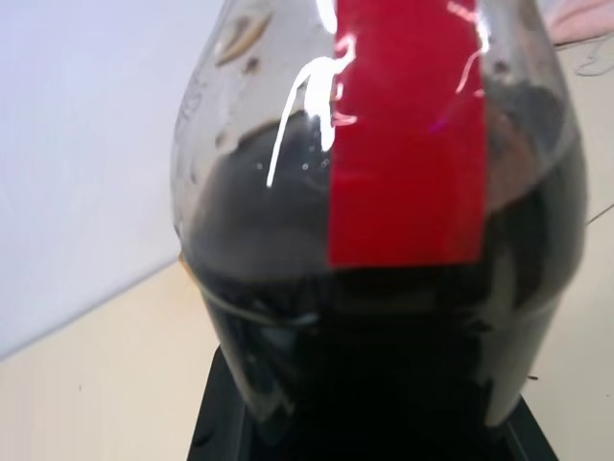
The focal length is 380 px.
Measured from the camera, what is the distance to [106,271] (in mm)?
548

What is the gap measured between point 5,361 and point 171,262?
267 mm

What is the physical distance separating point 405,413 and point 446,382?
0.04 meters

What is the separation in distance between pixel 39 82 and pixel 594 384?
0.59 metres

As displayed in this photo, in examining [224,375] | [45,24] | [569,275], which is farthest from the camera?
[45,24]

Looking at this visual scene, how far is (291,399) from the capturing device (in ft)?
0.22

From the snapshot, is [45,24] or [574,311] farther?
[45,24]

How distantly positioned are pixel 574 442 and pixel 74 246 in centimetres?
57.5

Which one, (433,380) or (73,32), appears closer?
(433,380)

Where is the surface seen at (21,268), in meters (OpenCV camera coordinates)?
(-0.390, 0.047, 0.503)

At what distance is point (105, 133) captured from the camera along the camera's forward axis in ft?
1.64

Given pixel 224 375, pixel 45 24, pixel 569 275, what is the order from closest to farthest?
pixel 224 375
pixel 569 275
pixel 45 24

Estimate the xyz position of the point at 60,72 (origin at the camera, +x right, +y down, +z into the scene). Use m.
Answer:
(-0.299, -0.193, 0.446)

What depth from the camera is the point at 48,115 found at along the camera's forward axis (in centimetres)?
46.4

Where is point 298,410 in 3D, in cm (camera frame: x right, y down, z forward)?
(-0.2, 3.0, 6.4)

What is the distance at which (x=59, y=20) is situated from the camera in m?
0.42

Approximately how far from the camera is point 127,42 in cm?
45.5

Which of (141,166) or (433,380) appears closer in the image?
(433,380)

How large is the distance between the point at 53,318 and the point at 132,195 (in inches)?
8.34

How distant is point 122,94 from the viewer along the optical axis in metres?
0.49

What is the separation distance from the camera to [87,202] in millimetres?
514

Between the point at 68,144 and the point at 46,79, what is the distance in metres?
0.08

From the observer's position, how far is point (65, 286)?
1.744 feet
